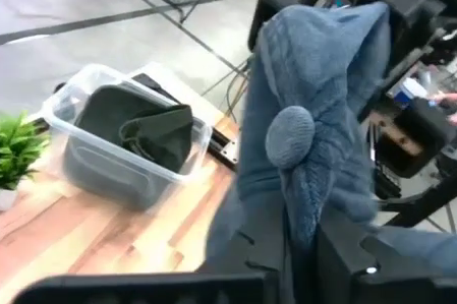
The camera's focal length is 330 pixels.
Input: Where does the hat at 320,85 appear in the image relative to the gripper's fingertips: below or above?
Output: above
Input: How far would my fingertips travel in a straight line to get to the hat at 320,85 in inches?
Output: 1.6
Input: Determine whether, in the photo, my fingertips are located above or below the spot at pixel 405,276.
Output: above
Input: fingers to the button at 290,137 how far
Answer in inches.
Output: 1.0
